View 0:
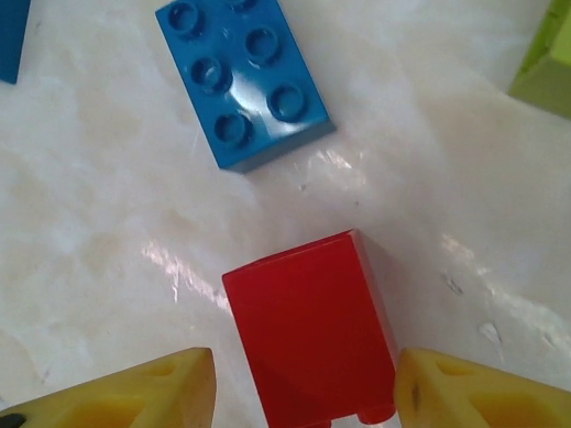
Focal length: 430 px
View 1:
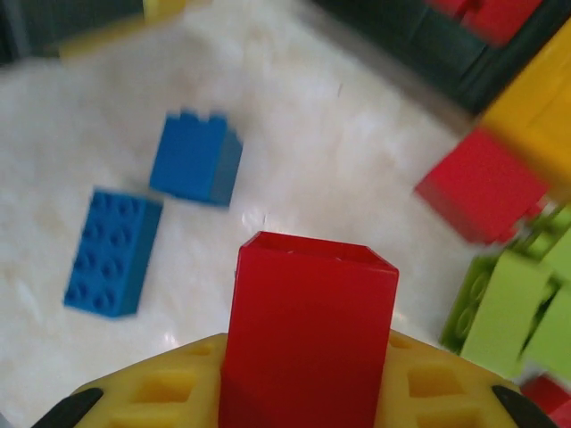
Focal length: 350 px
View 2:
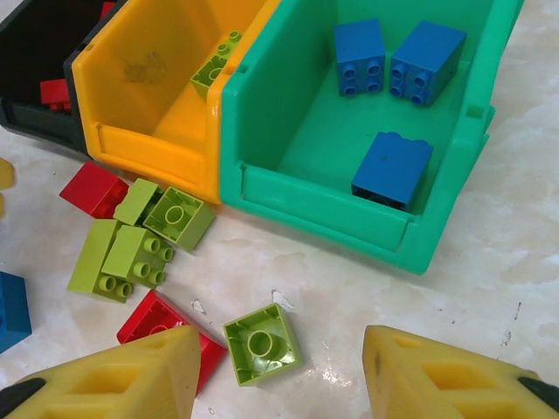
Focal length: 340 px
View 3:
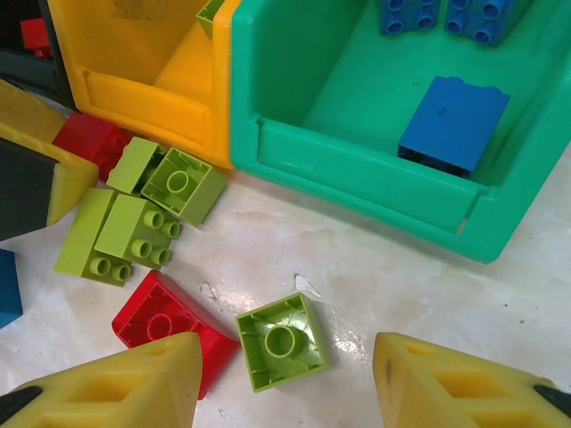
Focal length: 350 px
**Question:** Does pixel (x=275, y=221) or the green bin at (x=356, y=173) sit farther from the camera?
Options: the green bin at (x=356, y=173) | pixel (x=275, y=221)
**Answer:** pixel (x=275, y=221)

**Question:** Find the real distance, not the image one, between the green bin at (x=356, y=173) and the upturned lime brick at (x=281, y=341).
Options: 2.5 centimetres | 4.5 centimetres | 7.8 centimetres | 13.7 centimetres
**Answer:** 7.8 centimetres

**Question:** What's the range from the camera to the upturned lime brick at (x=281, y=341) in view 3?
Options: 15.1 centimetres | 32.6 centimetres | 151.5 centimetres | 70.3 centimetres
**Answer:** 15.1 centimetres

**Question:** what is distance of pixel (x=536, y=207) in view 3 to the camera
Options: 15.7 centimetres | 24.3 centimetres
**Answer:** 15.7 centimetres

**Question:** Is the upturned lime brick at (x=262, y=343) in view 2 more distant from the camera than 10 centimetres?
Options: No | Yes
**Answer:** Yes

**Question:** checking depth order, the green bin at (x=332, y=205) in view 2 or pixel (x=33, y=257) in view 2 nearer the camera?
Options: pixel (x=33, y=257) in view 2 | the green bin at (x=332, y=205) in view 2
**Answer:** the green bin at (x=332, y=205) in view 2

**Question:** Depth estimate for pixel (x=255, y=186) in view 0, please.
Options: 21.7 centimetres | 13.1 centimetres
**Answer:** 13.1 centimetres

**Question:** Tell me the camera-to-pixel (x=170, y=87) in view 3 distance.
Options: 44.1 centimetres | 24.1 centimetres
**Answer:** 24.1 centimetres

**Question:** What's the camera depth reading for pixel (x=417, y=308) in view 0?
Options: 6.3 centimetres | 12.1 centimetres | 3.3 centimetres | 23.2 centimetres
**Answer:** 12.1 centimetres

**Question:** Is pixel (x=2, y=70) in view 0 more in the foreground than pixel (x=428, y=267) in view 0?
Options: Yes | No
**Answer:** No

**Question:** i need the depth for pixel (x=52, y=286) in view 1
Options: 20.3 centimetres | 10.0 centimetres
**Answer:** 20.3 centimetres

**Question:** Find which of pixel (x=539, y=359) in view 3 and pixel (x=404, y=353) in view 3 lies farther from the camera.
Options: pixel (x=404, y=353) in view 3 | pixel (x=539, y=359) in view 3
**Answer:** pixel (x=539, y=359) in view 3

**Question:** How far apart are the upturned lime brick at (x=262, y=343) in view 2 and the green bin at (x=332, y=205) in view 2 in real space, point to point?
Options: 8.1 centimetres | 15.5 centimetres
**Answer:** 8.1 centimetres

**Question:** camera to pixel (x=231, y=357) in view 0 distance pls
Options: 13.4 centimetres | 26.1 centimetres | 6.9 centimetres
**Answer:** 13.4 centimetres

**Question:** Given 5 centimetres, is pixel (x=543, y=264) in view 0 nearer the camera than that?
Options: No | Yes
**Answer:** No

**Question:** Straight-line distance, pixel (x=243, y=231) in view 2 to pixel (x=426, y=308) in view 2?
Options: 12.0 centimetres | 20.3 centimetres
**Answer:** 12.0 centimetres

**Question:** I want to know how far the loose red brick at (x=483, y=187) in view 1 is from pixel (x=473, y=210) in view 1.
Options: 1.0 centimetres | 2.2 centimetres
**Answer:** 1.0 centimetres

